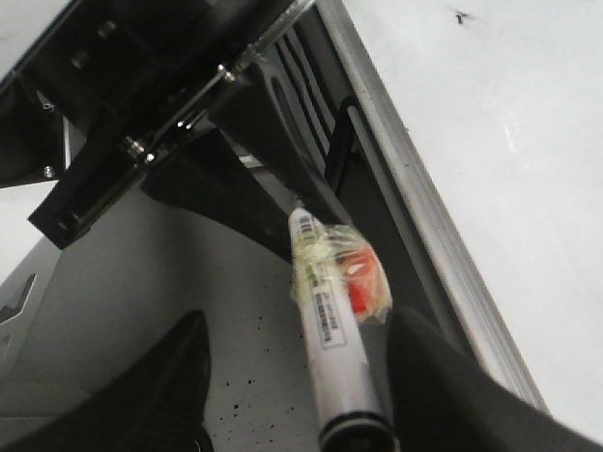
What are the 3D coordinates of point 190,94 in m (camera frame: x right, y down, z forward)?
(-0.038, -0.046, 0.164)

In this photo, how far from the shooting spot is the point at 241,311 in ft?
3.787

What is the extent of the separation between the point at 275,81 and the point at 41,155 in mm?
278

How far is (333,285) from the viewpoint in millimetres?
142

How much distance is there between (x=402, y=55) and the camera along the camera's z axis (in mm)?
317

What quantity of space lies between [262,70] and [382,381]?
11.9 cm

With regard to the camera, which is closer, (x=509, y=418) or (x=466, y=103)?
(x=509, y=418)

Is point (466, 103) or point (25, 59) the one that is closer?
point (25, 59)

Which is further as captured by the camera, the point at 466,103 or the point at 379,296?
the point at 466,103

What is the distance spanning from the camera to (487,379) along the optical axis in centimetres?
8.2

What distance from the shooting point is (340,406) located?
4.07 inches

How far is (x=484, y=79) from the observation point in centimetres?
27.3

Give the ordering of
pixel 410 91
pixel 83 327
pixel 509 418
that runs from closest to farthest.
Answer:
1. pixel 509 418
2. pixel 410 91
3. pixel 83 327

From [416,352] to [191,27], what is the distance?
0.119 m

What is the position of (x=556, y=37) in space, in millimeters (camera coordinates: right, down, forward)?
(136, -101, 251)

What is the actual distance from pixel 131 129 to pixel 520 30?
221 mm

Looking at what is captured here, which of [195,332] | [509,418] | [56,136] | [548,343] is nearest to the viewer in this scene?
[509,418]

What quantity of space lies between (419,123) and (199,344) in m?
0.237

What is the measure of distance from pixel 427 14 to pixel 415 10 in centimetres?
1.2

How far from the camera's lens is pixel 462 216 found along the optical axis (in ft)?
0.862

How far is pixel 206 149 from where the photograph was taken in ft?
0.569

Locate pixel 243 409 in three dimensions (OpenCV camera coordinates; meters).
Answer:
(-0.124, 0.390, 1.020)

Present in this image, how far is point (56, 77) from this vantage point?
15.8 cm
